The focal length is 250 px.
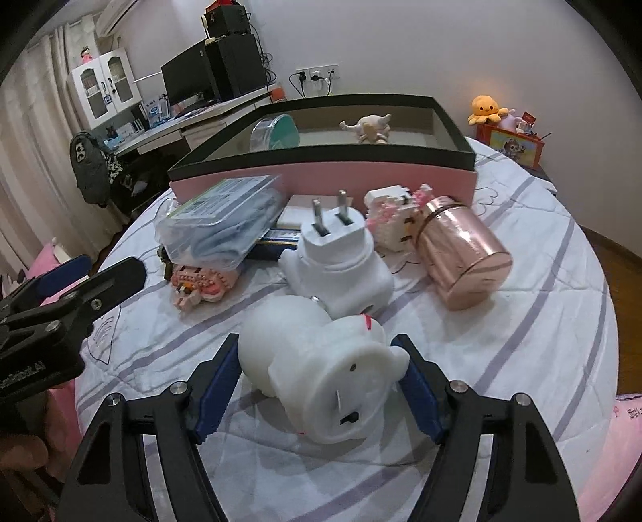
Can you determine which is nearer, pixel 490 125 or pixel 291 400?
pixel 291 400

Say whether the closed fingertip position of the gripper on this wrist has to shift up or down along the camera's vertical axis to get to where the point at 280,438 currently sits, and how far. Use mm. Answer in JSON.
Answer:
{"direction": "down", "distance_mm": 38}

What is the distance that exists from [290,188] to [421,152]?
10.7cm

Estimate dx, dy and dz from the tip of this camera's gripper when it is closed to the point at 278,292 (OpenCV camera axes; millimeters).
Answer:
(-25, -25, 24)

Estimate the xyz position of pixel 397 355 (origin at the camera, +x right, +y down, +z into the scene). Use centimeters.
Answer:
(2.9, 2.9, 8.3)

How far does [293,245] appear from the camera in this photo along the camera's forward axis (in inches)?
6.22

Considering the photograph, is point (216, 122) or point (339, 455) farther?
point (216, 122)

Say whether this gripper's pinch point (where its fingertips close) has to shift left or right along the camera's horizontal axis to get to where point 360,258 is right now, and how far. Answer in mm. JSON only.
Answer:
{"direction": "right", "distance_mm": 18}

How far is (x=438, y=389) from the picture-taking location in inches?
2.73

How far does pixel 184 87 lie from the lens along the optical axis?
3.610 ft

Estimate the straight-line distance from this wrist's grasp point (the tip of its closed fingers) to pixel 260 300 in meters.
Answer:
0.047

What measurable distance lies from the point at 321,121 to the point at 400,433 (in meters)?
0.403

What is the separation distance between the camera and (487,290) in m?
0.111

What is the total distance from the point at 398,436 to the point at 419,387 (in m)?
0.032

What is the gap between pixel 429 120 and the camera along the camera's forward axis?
28.1 centimetres

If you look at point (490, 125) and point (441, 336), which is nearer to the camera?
point (441, 336)

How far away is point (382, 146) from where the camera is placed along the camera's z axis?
0.479 ft

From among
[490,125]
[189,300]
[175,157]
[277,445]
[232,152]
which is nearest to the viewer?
[277,445]

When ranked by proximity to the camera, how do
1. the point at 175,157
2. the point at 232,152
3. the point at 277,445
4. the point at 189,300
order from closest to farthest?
the point at 277,445
the point at 189,300
the point at 232,152
the point at 175,157

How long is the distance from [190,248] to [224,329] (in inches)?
2.09

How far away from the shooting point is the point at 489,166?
0.696 feet

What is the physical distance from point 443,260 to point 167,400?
0.434ft

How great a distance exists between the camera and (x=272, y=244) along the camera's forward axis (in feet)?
0.532

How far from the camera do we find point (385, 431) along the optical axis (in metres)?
0.090

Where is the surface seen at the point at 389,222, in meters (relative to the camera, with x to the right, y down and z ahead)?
(0.042, -0.031, 0.138)

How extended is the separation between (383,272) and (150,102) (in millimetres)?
2466

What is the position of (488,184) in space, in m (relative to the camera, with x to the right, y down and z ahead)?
(0.172, -0.091, 0.191)
